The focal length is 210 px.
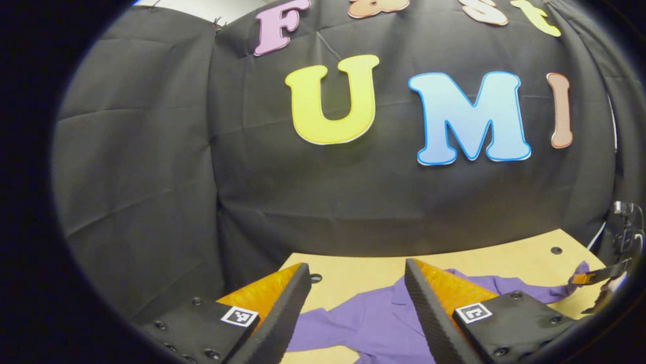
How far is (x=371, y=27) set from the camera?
0.570 meters

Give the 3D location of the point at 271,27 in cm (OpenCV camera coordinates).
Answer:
(-31.7, -88.4, 74.8)

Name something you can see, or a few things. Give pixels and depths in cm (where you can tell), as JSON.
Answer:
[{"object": "table", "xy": [496, 259], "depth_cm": 45.1}, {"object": "garment", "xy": [381, 333]}]

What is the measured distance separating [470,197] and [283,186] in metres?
0.694

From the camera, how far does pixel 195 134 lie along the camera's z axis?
2.990ft

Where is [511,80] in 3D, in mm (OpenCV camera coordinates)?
(606, -380, 370)

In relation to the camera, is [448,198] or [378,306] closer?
[378,306]

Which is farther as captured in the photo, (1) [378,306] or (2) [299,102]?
(2) [299,102]

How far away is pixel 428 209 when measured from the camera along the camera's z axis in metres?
0.596

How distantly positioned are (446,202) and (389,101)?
422 mm

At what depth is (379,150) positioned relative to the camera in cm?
63.1

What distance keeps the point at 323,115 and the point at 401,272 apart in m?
0.670

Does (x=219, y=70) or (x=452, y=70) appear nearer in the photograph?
(x=452, y=70)

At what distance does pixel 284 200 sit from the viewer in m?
0.825

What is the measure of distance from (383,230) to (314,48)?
86.1cm

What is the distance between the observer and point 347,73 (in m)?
0.647

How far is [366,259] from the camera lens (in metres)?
0.679

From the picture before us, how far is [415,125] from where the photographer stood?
572 mm
